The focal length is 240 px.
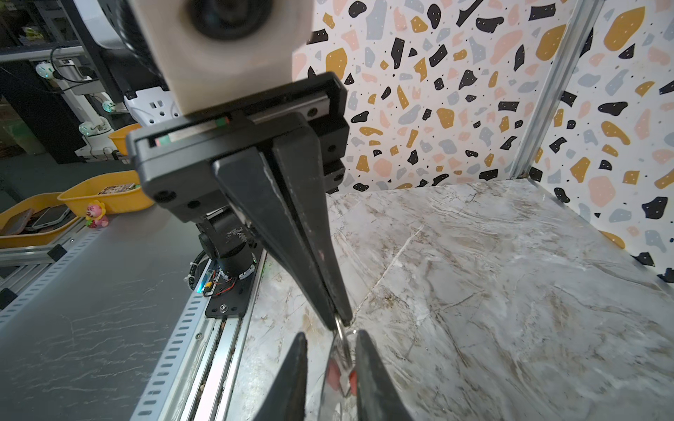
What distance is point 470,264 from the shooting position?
0.462 m

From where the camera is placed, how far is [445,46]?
1.844 ft

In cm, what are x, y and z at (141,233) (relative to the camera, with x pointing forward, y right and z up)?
(60.9, -49.0, -6.2)

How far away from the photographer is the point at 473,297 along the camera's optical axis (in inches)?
16.09

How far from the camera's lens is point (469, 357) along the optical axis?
33.9 centimetres

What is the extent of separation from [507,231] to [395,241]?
250mm

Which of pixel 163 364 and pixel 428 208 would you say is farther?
pixel 428 208

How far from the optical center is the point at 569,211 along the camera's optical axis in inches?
22.20

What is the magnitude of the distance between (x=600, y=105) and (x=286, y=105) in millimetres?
738

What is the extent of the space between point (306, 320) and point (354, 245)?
0.607ft

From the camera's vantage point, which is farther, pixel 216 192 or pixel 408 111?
pixel 408 111

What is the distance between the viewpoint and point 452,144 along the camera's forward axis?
0.688 metres

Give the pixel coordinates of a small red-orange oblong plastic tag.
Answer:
(332, 375)

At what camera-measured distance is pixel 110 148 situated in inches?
40.07

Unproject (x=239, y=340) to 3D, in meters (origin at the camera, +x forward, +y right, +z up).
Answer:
(0.382, -0.150, -0.201)

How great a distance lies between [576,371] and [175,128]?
51.2 centimetres

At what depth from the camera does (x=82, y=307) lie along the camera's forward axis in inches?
17.76

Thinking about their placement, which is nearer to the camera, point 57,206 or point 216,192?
point 216,192
